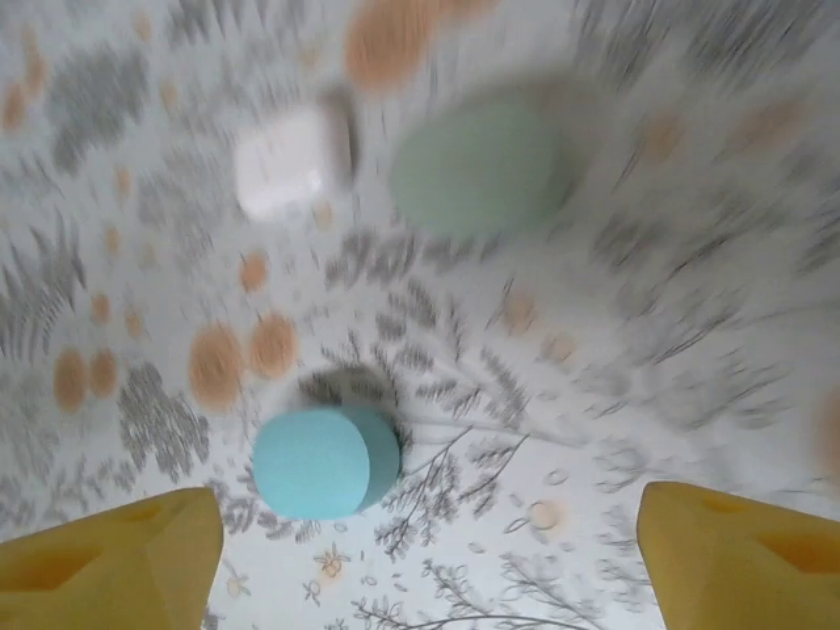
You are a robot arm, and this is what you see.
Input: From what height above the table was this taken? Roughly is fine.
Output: It's 17 cm up.
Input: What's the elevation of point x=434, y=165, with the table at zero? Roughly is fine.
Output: Its height is 2 cm.
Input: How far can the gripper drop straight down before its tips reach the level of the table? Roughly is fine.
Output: The tips are 8 cm up.
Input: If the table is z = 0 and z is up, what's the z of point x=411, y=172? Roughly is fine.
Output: Its height is 2 cm.
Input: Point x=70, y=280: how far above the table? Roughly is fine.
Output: It's 0 cm up.
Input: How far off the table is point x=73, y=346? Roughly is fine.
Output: It's 0 cm up.
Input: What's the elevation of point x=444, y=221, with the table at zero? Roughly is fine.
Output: It's 2 cm up.
